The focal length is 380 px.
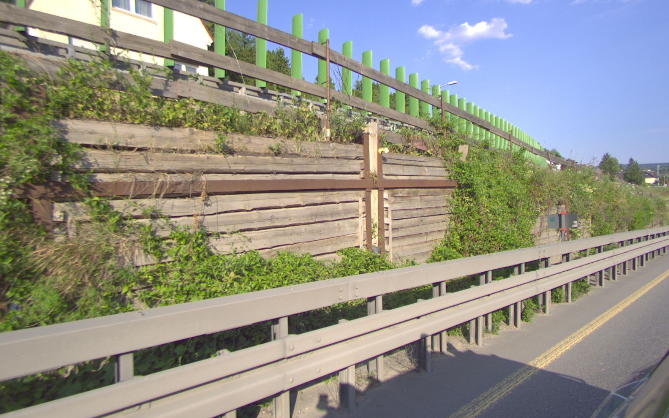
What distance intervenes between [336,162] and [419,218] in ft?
5.95

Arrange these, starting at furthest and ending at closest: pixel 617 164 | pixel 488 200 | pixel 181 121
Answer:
1. pixel 617 164
2. pixel 488 200
3. pixel 181 121

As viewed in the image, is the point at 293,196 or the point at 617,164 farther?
the point at 617,164

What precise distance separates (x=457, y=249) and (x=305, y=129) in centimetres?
321

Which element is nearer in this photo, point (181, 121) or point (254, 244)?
point (181, 121)

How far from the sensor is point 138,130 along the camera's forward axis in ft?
9.62

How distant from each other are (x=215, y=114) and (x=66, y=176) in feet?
4.62

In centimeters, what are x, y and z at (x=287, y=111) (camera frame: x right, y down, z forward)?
(-50, -101, 400)

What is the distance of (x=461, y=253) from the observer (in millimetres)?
6064

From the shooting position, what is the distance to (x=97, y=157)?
2.70 meters

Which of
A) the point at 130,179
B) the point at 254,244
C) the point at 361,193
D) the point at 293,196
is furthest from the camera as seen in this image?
the point at 361,193

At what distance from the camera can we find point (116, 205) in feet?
9.24

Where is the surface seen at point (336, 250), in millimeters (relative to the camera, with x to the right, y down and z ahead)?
(19, 461, 4376)

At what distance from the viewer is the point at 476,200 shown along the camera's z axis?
6.14m

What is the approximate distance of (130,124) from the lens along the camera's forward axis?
2.90 meters

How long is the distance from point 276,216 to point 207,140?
96cm

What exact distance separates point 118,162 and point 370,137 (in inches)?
114

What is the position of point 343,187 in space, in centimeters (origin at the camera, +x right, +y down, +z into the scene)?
(11, -25, 443)

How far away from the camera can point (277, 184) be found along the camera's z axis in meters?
3.71

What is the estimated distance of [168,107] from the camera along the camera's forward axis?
3.22 m

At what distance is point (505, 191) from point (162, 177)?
632 cm

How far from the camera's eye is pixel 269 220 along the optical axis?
3682mm

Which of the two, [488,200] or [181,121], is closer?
[181,121]
